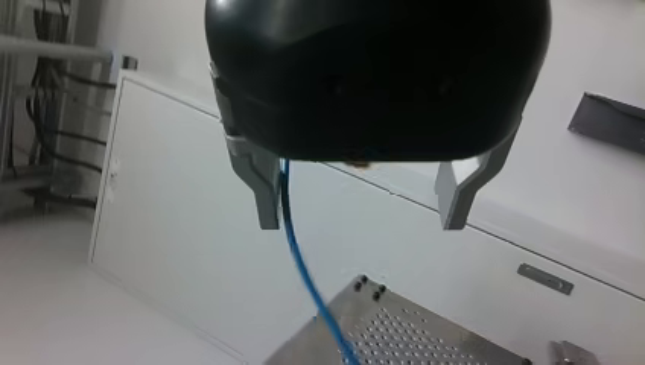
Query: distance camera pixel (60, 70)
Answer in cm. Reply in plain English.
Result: The depth of pixel (60, 70) is 161.9 centimetres.
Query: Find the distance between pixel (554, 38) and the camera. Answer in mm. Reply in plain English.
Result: Pixel (554, 38) has a depth from the camera of 1172 millimetres.
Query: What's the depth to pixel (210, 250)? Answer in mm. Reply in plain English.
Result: Along the camera's viewing axis, pixel (210, 250) is 1376 millimetres out.
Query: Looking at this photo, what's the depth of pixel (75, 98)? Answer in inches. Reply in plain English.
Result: Along the camera's viewing axis, pixel (75, 98) is 65.6 inches out.
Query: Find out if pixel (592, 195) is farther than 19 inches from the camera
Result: yes
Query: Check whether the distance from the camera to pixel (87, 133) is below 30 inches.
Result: no
